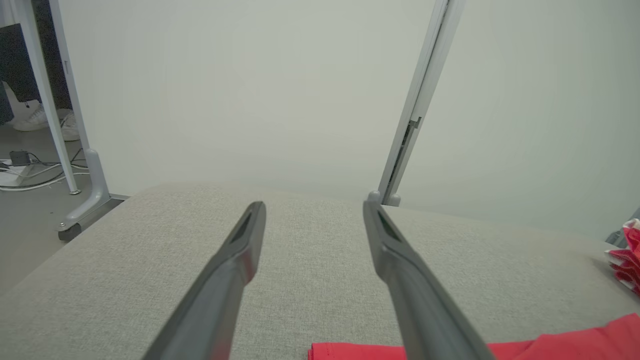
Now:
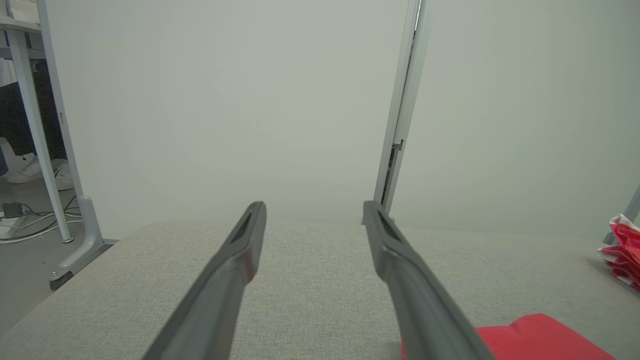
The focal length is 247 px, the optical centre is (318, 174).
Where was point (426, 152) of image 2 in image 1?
[441, 133]
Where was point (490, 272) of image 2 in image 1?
[495, 263]
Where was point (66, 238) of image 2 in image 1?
[73, 189]
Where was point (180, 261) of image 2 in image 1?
[187, 226]
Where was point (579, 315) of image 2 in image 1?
[578, 315]
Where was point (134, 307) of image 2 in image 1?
[142, 270]
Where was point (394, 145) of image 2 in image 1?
[410, 122]
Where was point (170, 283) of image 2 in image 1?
[177, 248]
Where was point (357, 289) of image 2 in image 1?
[362, 269]
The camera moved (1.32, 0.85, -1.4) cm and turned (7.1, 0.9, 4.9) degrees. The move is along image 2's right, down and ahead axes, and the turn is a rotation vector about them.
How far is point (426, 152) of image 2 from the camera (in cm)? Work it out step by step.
In image 1: (441, 133)
Lens distortion: small
With the camera's turn undone = (441, 133) rotated by (-7.1, -0.9, -4.9) degrees = (432, 154)
Shift in x = 432 - 426 = 6 px, too small to triangulate
Estimated depth ~ 77.8 cm
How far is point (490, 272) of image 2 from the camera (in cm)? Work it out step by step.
In image 1: (495, 263)
Lens distortion: small
With the camera's turn undone = (495, 263) rotated by (-7.1, -0.9, -4.9) degrees = (506, 282)
Shift in x = 506 - 490 = 16 px
Pixels from centre = 506 - 318 = 188 px
Depth = (focal length * move right - pixels from centre * move ahead) / shift = (247 * 1.32 - 188 * (-1.4)) / 16 = (326.04 - (-263.2)) / 16 = 589.24 / 16 = 36.8 cm
